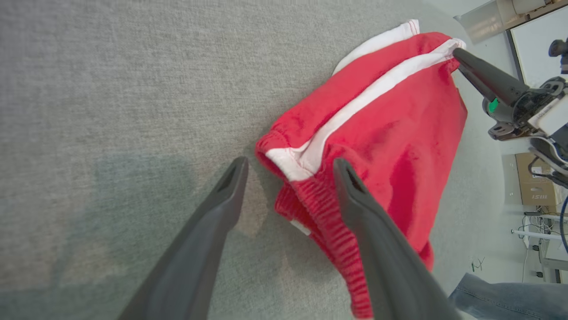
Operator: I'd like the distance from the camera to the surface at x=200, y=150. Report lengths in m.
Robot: 0.12 m.
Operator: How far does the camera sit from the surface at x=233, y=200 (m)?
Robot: 0.08 m.
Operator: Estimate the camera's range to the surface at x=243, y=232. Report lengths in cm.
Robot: 13 cm.
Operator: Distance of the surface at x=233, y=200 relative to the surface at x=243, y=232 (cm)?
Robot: 5 cm.
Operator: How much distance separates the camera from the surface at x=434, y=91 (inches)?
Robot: 9 in.
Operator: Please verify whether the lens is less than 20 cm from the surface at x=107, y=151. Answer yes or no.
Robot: Yes.
